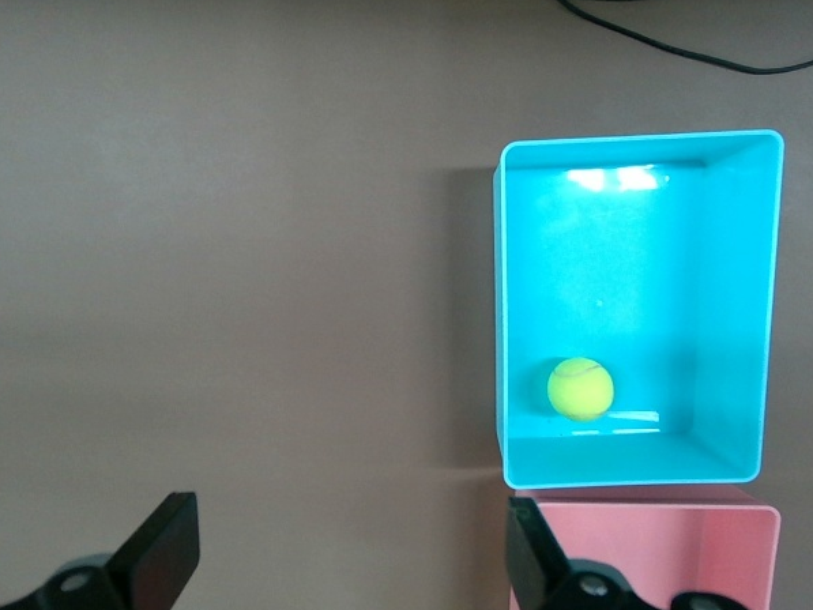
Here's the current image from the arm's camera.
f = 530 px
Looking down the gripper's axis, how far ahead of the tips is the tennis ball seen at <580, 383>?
36.0 centimetres

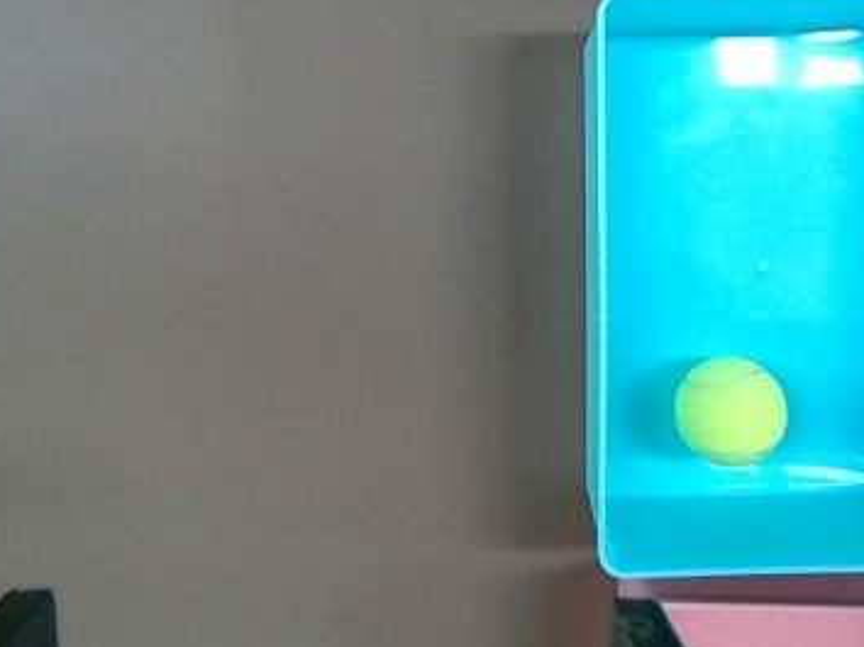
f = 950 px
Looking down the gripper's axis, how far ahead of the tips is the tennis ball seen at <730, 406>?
38.5 centimetres

